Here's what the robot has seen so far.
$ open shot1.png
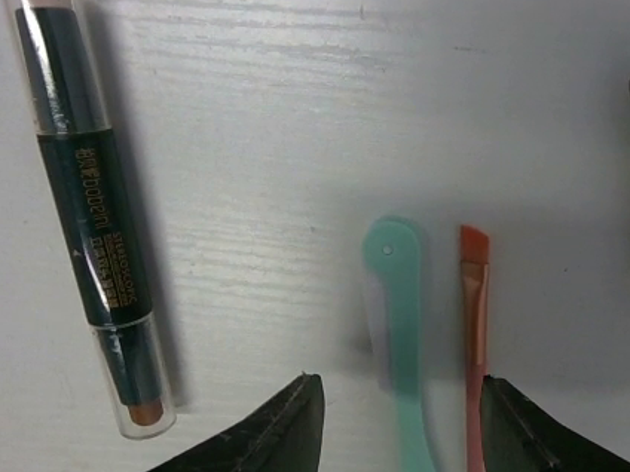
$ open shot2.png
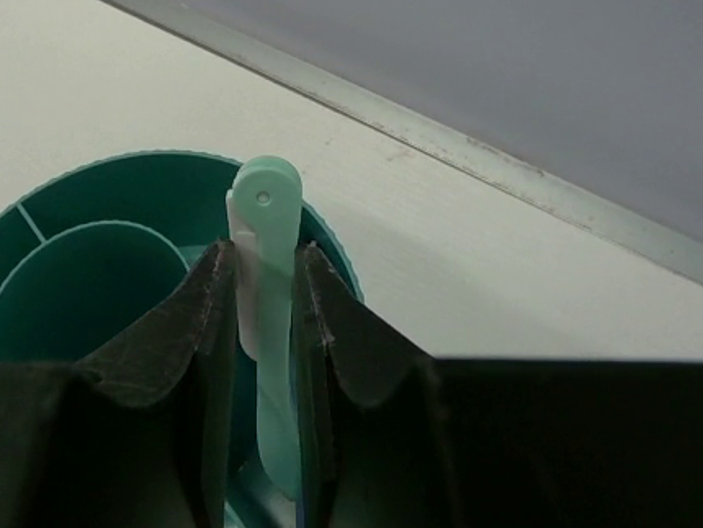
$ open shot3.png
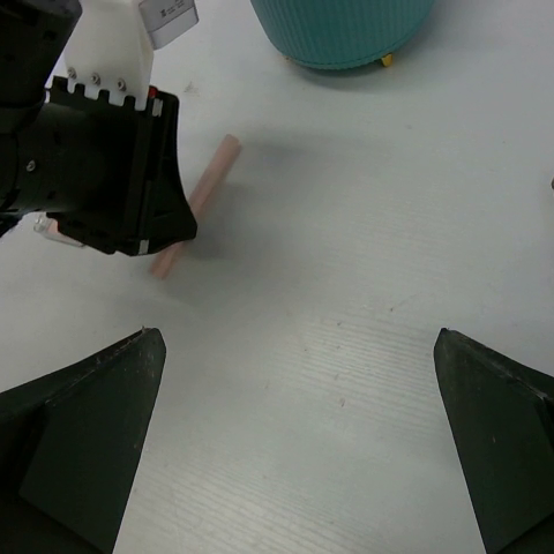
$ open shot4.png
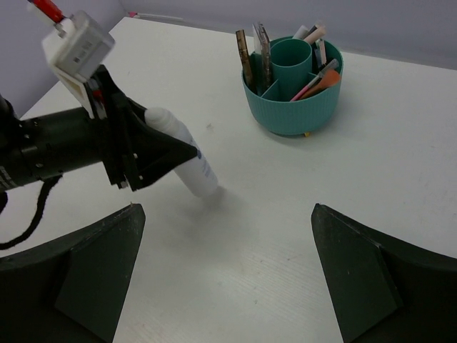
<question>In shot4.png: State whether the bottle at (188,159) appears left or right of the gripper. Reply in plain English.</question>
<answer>Left, no doubt.</answer>
